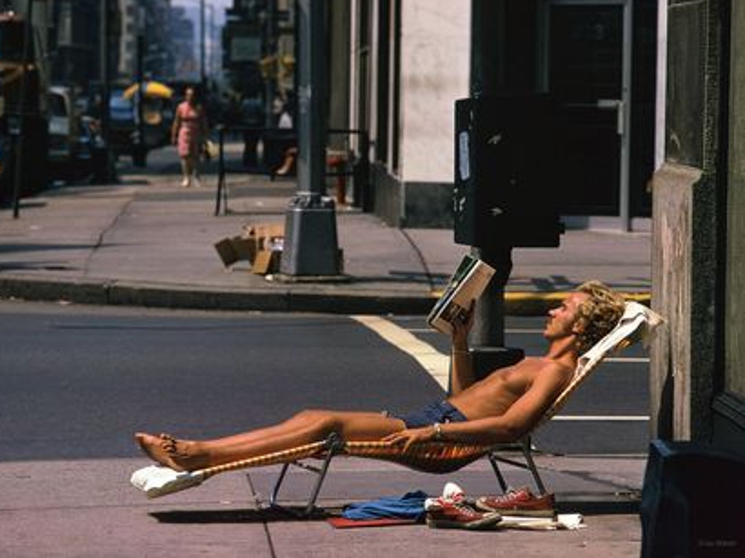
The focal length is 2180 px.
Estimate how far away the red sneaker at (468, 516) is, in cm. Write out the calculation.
Edge pixels: (425, 514), (501, 518)
Physical size across the view ~ 27.6 cm
Apparent size = sqrt((501 - 425)**2 + (518 - 514)**2) = 76 px
Depth = focal length * physical size / apparent size = 2180 * 27.6 / 76 = 791.7 cm
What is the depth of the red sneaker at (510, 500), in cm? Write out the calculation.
Edge pixels: (475, 500), (555, 504)
Physical size across the view ~ 29.6 cm
Apparent size = sqrt((555 - 475)**2 + (504 - 500)**2) = 80 px
Depth = focal length * physical size / apparent size = 2180 * 29.6 / 80 = 806.6 cm
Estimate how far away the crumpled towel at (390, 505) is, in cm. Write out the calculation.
Edge pixels: (343, 507), (424, 506)
Physical size across the view ~ 30.1 cm
Apparent size = sqrt((424 - 343)**2 + (507 - 506)**2) = 81 px
Depth = focal length * physical size / apparent size = 2180 * 30.1 / 81 = 810.1 cm
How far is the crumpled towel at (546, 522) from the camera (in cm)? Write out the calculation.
Edge pixels: (496, 524), (585, 524)
Physical size across the view ~ 32.5 cm
Apparent size = 585 - 496 = 89 px
Depth = focal length * physical size / apparent size = 2180 * 32.5 / 89 = 796.1 cm
